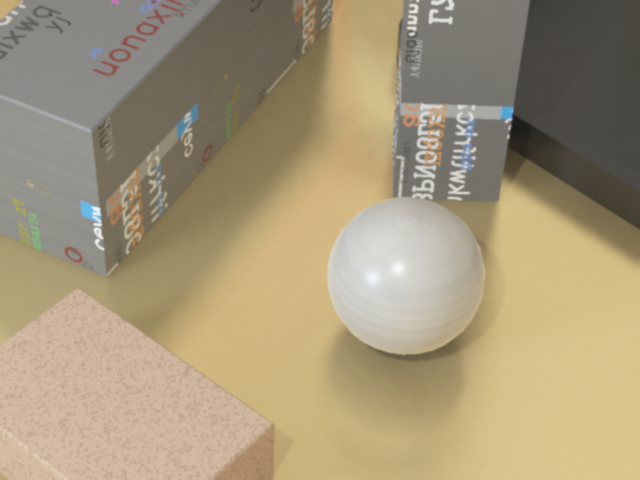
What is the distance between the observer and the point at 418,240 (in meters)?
0.518

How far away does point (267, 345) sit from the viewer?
55.6 cm

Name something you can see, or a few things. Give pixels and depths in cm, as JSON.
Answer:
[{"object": "ball", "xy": [406, 275], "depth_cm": 51.5}]

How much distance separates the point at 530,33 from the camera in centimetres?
69.0

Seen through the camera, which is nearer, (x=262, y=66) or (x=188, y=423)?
(x=188, y=423)

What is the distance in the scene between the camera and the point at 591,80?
2.187ft

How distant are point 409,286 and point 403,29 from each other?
0.117m

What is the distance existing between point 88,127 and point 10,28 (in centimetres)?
6.6

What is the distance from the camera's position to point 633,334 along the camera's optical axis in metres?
0.565

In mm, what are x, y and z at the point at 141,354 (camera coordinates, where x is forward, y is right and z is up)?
(513, -61, -39)

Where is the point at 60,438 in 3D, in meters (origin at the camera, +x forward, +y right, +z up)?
(0.487, -0.084, -0.064)

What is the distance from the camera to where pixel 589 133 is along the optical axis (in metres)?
0.641

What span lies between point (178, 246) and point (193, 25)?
8.7 centimetres

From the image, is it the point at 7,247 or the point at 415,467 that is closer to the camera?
the point at 415,467

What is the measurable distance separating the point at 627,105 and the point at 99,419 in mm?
287

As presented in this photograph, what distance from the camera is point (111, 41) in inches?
22.07

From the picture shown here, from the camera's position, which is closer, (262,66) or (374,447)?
(374,447)

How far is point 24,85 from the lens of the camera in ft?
1.775
